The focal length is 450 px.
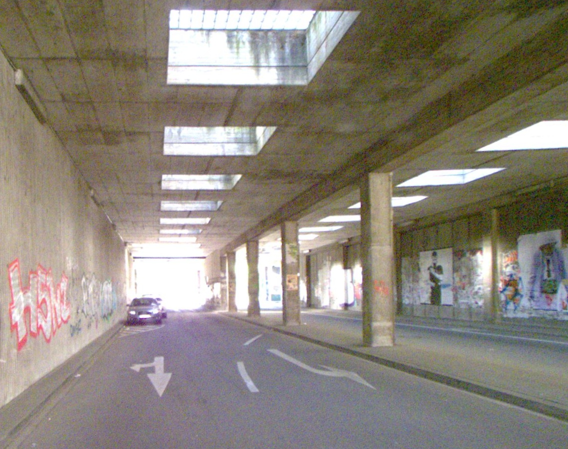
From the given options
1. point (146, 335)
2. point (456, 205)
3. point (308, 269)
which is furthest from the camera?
point (308, 269)

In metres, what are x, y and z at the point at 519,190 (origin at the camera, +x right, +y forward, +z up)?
(7.72, 19.04, 0.99)

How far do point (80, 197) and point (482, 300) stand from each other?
669 inches

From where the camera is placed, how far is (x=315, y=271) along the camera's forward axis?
4049 centimetres

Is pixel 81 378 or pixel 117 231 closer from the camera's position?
pixel 81 378

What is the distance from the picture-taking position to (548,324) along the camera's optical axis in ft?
59.3

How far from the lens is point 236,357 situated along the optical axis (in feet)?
35.8

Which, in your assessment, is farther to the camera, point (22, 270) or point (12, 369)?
point (22, 270)

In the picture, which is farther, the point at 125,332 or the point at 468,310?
the point at 468,310

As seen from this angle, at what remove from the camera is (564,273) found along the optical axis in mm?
17773

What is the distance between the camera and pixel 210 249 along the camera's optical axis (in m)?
35.0

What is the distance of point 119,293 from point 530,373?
18974 millimetres

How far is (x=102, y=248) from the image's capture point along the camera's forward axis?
53.2 ft

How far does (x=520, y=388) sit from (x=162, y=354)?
7.66 meters

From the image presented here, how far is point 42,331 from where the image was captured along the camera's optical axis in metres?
7.06

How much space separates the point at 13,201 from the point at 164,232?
19.8 m

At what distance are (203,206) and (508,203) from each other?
1138cm

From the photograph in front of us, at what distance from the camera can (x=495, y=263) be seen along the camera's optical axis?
20.5 metres

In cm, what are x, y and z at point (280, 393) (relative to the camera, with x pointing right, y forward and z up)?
(-10, 717, -270)

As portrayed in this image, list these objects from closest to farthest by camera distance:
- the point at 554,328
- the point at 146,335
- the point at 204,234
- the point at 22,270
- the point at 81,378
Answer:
the point at 22,270, the point at 81,378, the point at 146,335, the point at 554,328, the point at 204,234

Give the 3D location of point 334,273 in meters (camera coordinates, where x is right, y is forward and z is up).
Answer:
(3.32, 36.36, -3.81)

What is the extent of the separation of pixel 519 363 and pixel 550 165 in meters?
6.82

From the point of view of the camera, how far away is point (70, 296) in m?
9.81
